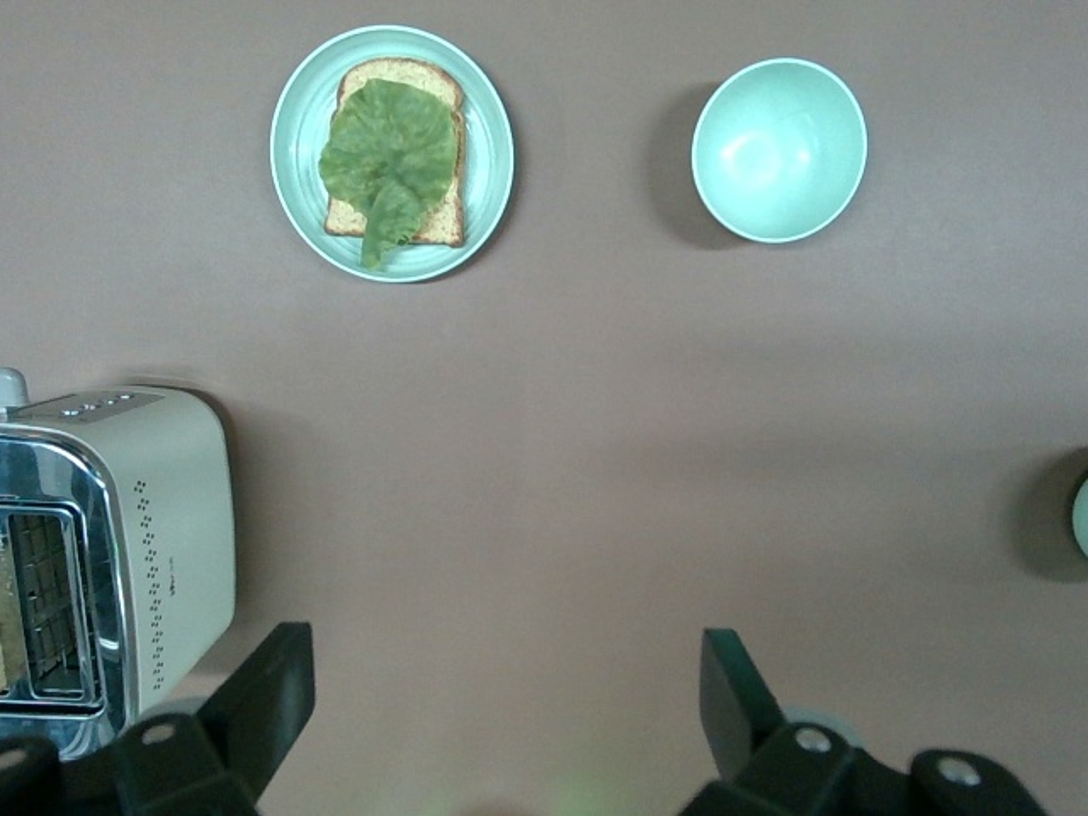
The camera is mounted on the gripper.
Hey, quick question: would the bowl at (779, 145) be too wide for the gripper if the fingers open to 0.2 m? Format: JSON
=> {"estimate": false}
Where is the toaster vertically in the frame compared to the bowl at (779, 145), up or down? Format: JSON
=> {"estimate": "down"}
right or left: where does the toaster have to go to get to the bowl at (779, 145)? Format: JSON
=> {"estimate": "right"}
